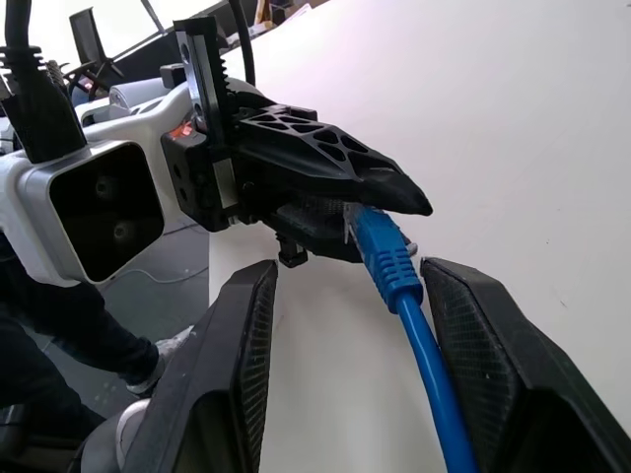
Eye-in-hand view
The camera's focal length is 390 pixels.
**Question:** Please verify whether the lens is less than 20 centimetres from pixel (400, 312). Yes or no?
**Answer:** yes

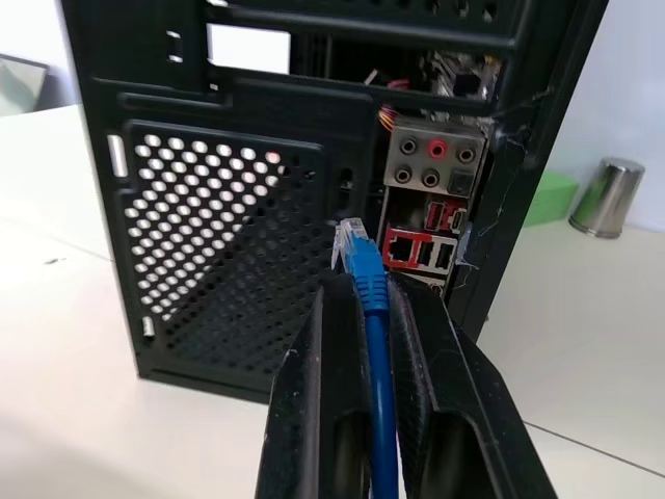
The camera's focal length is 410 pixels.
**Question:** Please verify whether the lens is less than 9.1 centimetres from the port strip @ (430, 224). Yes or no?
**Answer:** no

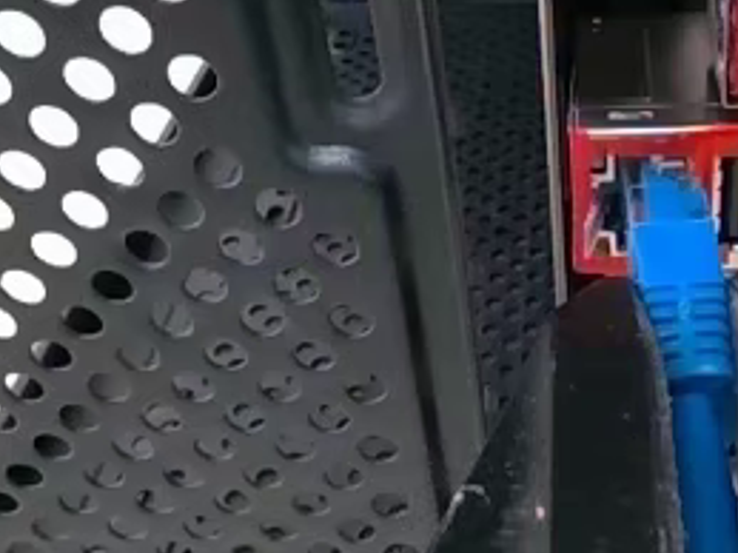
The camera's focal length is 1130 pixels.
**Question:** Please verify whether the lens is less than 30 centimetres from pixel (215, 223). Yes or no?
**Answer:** yes

